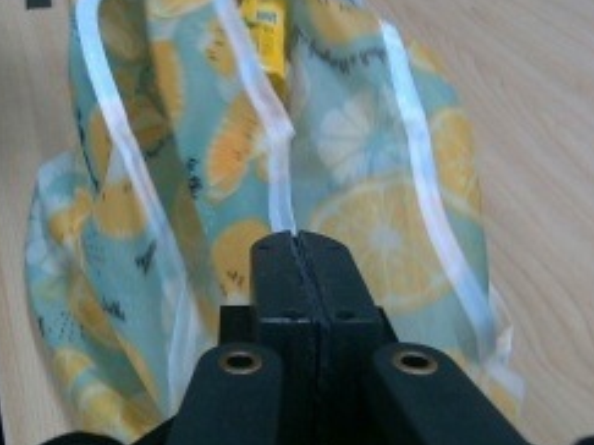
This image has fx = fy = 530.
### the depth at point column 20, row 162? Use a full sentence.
In this image, the depth of point column 20, row 162 is roughly 11.9 in.

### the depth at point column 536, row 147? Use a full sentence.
In this image, the depth of point column 536, row 147 is roughly 13.8 in.

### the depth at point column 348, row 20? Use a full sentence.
In this image, the depth of point column 348, row 20 is roughly 8.1 in.

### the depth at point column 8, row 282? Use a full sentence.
In this image, the depth of point column 8, row 282 is roughly 9.5 in.

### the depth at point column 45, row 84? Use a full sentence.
In this image, the depth of point column 45, row 84 is roughly 14.0 in.

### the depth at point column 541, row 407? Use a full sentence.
In this image, the depth of point column 541, row 407 is roughly 9.0 in.

